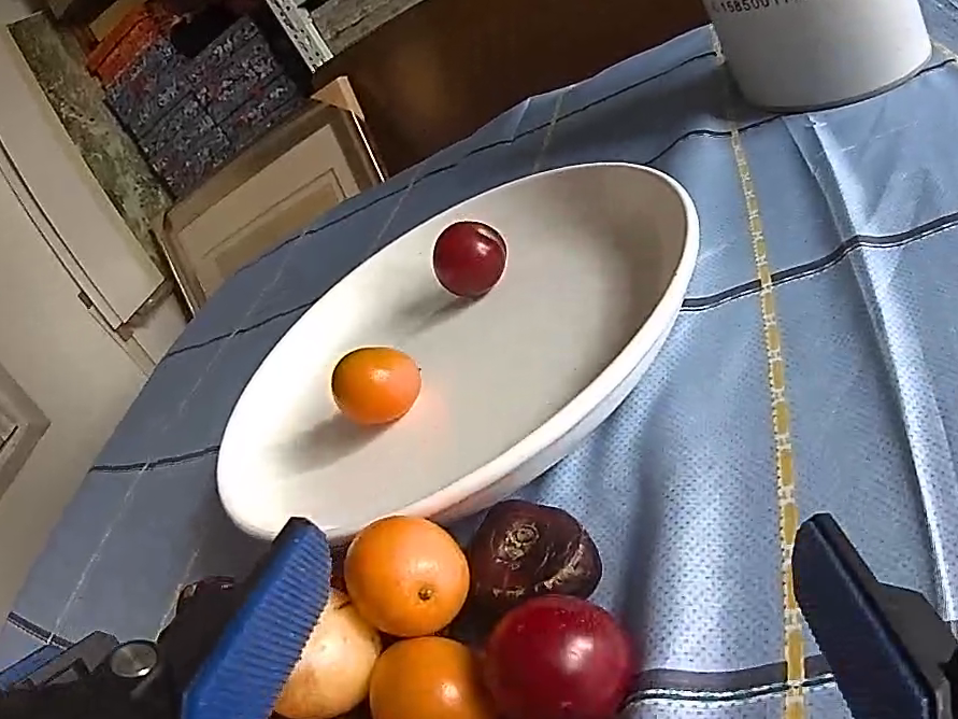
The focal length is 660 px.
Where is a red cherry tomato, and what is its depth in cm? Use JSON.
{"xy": [466, 251], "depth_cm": 33.7}
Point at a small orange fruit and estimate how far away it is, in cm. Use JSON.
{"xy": [406, 572], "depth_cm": 16.8}
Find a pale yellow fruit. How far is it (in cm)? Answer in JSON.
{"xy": [329, 678], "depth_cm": 15.9}
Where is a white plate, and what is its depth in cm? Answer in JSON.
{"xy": [532, 363], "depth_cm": 29.1}
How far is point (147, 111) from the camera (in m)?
1.35
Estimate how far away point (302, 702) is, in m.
0.16
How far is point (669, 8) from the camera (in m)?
1.06
